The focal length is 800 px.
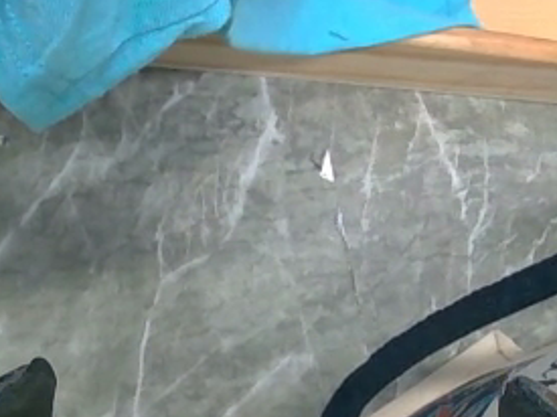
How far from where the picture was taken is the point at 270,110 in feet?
1.51

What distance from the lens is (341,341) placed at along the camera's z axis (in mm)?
430

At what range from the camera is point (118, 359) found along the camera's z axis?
1.226ft

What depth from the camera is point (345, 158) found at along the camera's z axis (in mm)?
471

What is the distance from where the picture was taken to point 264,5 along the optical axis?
0.36 meters

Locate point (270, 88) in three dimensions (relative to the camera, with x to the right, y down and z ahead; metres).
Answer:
(-0.004, -0.068, 0.465)

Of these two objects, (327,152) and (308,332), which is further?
(327,152)

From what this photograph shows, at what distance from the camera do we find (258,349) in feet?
1.33

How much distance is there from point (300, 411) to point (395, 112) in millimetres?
201

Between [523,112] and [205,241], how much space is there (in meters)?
0.26

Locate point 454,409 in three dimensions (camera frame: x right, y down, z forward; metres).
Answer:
(0.068, 0.077, 0.295)

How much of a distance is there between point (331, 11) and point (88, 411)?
23.5 centimetres

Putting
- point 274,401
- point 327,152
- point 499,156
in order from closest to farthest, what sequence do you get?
1. point 274,401
2. point 327,152
3. point 499,156

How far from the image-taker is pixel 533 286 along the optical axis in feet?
1.06

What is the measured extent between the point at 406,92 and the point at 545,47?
91 mm

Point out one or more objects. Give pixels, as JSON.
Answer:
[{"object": "bag strap", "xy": [357, 411]}]

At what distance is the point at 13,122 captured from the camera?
39.1 cm
